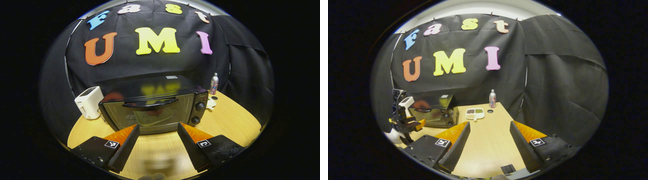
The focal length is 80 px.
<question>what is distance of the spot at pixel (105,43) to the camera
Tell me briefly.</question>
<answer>Maybe 0.374 metres.</answer>
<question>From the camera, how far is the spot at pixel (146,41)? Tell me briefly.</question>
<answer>The depth is 0.446 metres.</answer>
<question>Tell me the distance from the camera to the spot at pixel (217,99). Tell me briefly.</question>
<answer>0.432 metres or so.</answer>
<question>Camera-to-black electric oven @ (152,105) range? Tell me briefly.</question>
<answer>It's roughly 0.176 metres from the lens.</answer>
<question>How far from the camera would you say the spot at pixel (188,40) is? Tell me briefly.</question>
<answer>Close to 0.486 metres.</answer>
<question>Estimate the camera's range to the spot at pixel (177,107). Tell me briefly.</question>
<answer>0.211 metres.</answer>
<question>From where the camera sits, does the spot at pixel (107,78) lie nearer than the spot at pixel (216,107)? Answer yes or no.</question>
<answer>No</answer>
